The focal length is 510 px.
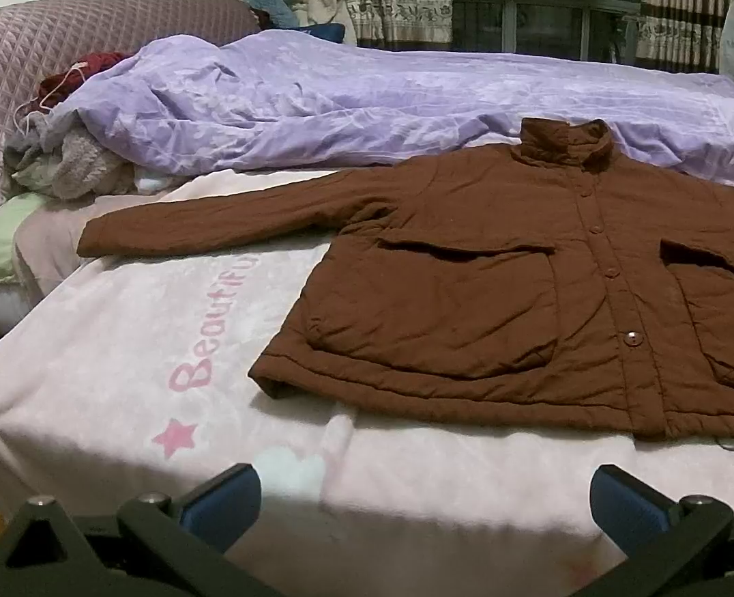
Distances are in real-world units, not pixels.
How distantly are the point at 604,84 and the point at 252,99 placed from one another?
783mm

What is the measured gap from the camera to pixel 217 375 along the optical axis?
392 millimetres

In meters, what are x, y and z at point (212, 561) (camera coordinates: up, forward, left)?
(-0.040, 0.070, 0.026)

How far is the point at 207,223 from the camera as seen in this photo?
635mm

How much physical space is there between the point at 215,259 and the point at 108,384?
222mm

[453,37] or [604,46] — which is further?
[604,46]

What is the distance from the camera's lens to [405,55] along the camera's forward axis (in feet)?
6.405

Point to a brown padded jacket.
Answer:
(561, 289)

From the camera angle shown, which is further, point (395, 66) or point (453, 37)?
point (453, 37)

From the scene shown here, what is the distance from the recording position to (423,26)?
96.71 inches

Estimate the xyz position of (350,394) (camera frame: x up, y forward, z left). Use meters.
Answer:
(-0.062, 0.328, 0.011)

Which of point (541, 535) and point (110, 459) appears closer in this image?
point (541, 535)

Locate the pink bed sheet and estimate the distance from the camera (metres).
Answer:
[131,364], 0.424 metres

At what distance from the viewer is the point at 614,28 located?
301.5 cm

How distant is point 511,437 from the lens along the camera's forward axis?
299 millimetres

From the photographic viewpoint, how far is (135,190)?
99.9cm

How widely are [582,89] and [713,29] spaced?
82.75 inches

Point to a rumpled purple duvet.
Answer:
(391, 98)

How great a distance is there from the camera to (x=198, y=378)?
0.393m

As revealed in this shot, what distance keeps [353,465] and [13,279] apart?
93.3 centimetres
